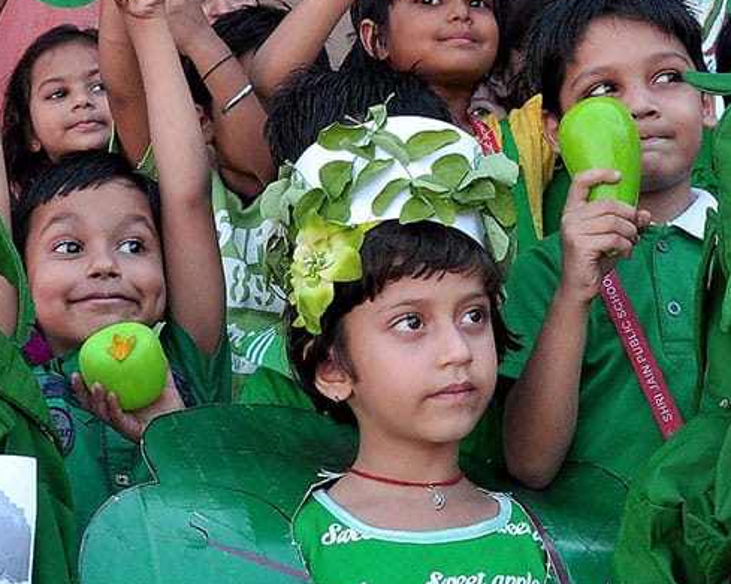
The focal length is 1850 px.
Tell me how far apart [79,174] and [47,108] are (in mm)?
581

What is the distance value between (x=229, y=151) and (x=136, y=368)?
745 millimetres

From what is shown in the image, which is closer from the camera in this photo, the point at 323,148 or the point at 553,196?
the point at 323,148

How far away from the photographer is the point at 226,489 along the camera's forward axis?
2.50 meters

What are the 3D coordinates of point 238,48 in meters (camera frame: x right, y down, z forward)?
(-0.26, -0.50, 3.78)

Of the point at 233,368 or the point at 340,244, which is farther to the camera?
the point at 233,368

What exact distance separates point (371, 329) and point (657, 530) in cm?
50

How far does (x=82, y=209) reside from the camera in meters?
3.07

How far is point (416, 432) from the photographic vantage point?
8.31ft

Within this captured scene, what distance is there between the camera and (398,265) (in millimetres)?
2568

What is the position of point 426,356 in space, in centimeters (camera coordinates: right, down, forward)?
(8, 9, 253)

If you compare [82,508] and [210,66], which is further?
[210,66]

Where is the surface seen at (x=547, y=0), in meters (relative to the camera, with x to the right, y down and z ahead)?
(0.37, -0.60, 3.79)

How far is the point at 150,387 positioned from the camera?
2.72 m

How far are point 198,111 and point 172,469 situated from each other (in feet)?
3.32

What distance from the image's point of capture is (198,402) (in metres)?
2.99

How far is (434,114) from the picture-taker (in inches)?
114

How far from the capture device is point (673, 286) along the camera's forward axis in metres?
2.86

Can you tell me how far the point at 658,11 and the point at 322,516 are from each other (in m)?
1.07

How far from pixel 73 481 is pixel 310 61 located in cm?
97

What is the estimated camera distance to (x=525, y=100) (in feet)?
11.4
